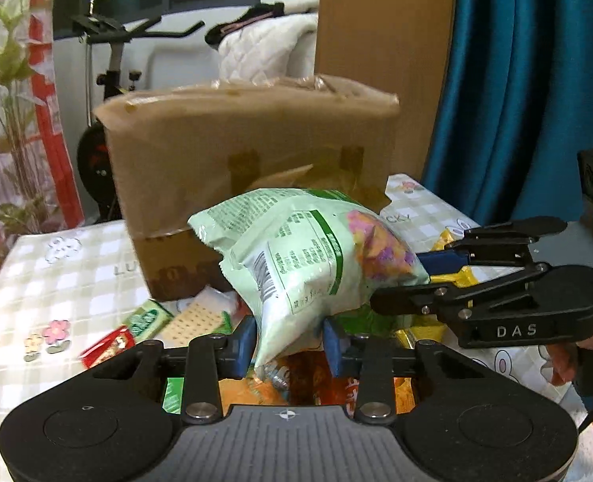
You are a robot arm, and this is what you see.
1. From this vantage point, how far off is the small green packet at (148, 320) (inches)? No need to be exact.
12 inches
2. From this vantage point, how far off is the checked tablecloth at (69, 278) (inches)? No need to be exact.
14 inches
3. From this vantage point, how far off is pixel (40, 193) (inches)? No need to be exact.
31 inches
4. From this vantage point, how far off is pixel (369, 8) (inches)? No need to be exact.
23 inches
5. From this vantage point, how far off is the red packet at (108, 347) (inches)? No need to be exact.
10 inches
6. From this vantage point, how far off is the teal curtain at (512, 104) (inches)? No need to be exact.
20 inches
7. Checking: how far is pixel (474, 96) from my camera right now (inches)? No need to be exact.
24 inches
